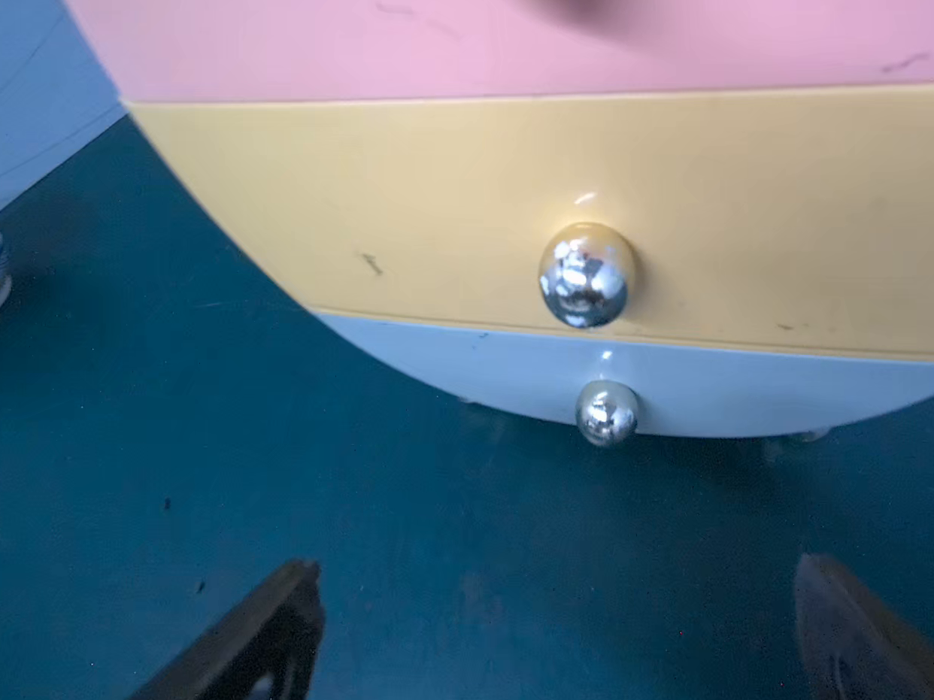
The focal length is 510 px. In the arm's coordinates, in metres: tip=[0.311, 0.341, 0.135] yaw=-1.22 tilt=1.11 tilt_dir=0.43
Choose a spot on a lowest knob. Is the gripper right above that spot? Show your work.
Lowest knob: pixel (607, 413)
Spot straight below the gripper: (602, 663)
Error right in the image ~ 0.010 m
Error up in the image ~ 0.051 m
Image right, in the arm's axes = (cos(yaw), sin(yaw)) = (cos(-1.22), sin(-1.22)) = (0.344, -0.939)
Image up, in the arm's axes = (-sin(yaw), cos(yaw)) = (0.939, 0.344)
Move = error right * image right + error up * image up = 0.010 * (0.344, -0.939) + 0.051 * (0.939, 0.344) = (0.051, 0.008) m
Goal = tip + move = (0.311, 0.341) + (0.051, 0.008) = (0.362, 0.349) m
Distance to move = sqrt(0.051**2 + 0.008**2) = 0.052 m
Lined up (within 0.02 m)? 0.052 >= 0.02, so no
